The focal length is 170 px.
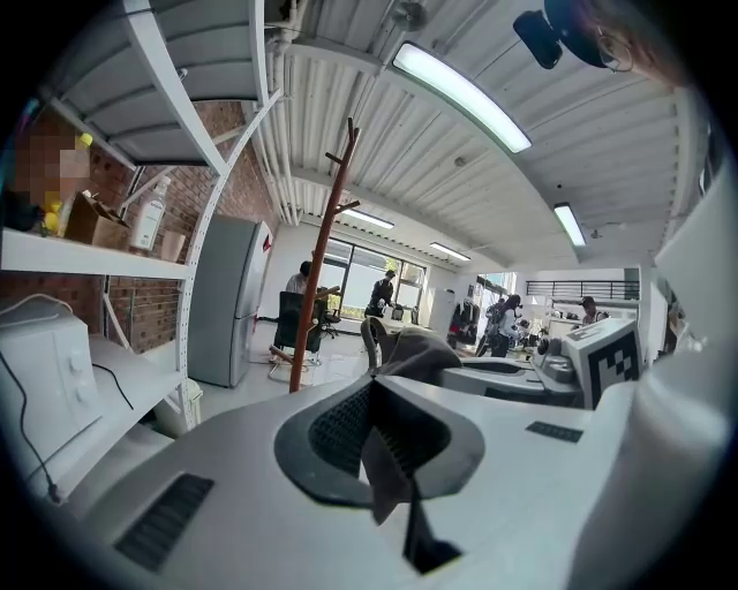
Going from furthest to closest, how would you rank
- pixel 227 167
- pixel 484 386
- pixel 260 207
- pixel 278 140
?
pixel 260 207 > pixel 278 140 > pixel 227 167 > pixel 484 386

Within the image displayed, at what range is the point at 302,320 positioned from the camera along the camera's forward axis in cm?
49.6

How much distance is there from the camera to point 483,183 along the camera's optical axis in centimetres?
188.8

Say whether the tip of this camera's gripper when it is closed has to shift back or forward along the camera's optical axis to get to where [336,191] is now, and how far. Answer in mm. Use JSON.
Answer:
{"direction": "forward", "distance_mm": 416}

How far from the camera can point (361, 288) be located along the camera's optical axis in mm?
4313

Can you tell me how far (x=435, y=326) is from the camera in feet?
15.63

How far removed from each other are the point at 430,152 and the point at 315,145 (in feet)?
4.96

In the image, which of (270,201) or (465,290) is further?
(465,290)

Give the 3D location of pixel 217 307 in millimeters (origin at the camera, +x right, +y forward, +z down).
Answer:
(-1223, 1141, 120)

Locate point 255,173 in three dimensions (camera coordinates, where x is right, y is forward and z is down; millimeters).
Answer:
(-1554, 1856, -1630)

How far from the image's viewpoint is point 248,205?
2.02 m

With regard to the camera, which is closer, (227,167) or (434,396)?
(434,396)

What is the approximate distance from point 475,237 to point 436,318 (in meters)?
2.42

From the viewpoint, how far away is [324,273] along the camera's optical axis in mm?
4321

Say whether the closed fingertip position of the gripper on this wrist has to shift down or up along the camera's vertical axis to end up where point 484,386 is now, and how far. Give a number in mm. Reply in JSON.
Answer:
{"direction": "down", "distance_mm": 26}

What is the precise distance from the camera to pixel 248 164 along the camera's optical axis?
1577 mm

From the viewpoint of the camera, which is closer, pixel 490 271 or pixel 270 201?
pixel 270 201

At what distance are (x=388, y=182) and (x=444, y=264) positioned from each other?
10.319 ft

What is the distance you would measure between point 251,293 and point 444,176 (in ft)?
8.87

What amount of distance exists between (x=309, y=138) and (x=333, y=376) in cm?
308.5

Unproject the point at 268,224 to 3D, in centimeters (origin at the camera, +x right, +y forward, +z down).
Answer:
(-204.1, 310.4, -138.1)

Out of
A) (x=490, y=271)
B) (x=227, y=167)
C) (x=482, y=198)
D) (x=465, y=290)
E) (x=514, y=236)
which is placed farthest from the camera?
(x=465, y=290)

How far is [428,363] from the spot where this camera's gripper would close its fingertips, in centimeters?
6.8

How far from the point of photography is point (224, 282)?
1161 millimetres

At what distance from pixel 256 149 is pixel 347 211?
1.72 metres

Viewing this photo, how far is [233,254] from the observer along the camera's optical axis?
1182 millimetres

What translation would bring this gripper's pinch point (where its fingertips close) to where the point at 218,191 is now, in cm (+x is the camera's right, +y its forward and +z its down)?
(-60.1, 39.1, -45.0)
